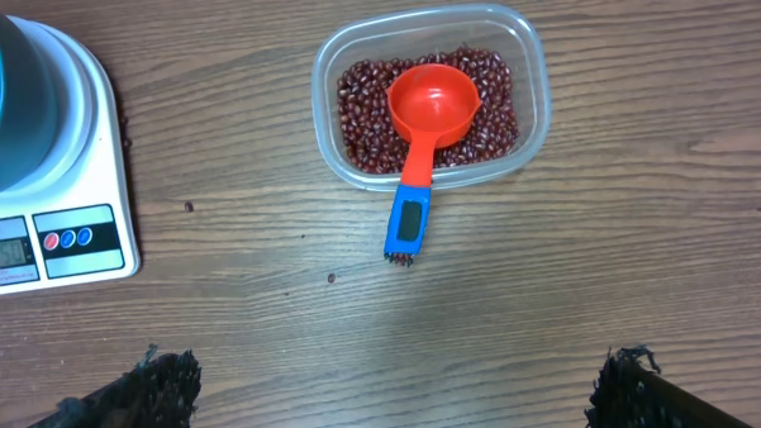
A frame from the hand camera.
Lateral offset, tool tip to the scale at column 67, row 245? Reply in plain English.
Just about 27.9 centimetres left.
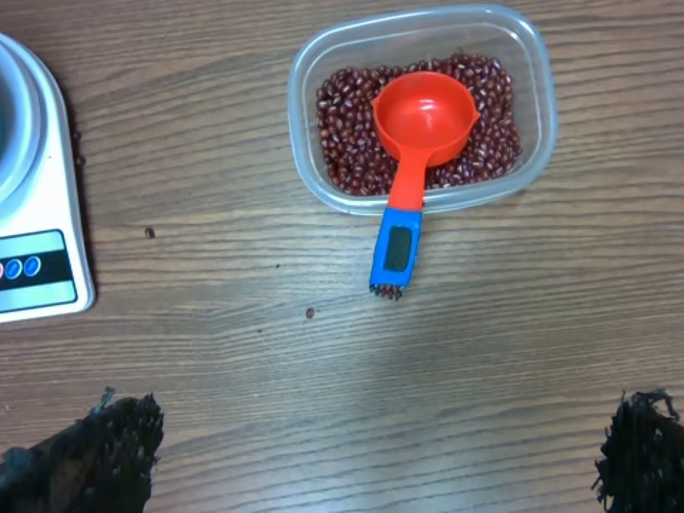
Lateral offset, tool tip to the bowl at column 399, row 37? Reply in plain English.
Just about 0.6 centimetres right.
